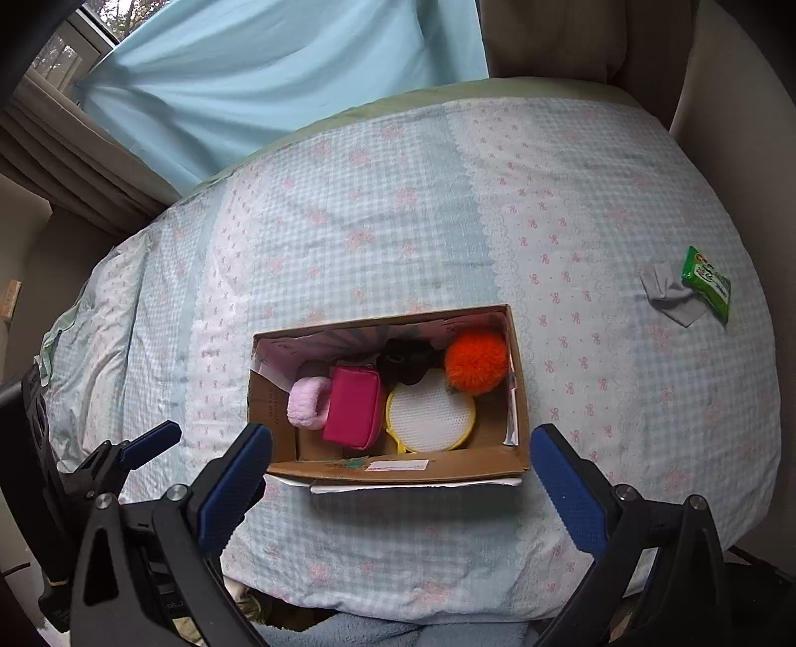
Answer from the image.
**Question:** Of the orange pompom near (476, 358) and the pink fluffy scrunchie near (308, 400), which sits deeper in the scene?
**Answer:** The pink fluffy scrunchie

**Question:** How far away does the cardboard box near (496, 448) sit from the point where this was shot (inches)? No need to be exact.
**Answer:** 13 in

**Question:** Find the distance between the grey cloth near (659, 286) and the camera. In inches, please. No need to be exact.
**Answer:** 12 in

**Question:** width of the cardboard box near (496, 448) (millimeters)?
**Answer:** 174 mm

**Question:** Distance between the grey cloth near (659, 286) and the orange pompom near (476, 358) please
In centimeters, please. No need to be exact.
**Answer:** 31 cm

